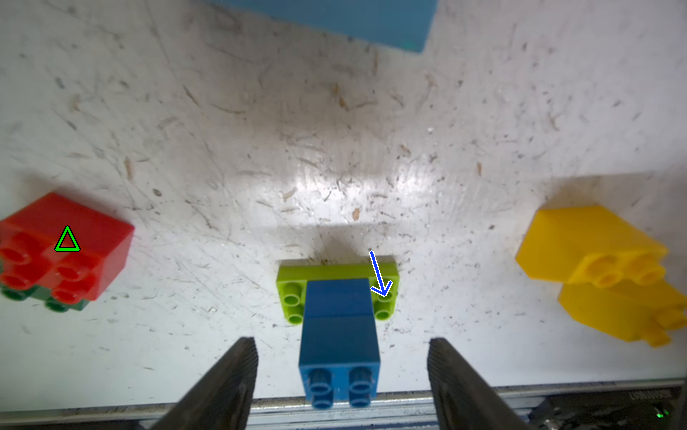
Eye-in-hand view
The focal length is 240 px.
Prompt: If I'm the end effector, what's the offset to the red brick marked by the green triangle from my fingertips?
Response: Left by 4.2 inches, up by 1.6 inches, forward by 0.6 inches.

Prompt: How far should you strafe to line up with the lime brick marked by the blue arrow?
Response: Right by 0.9 inches.

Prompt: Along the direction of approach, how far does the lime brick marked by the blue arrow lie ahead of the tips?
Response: 1.3 inches.

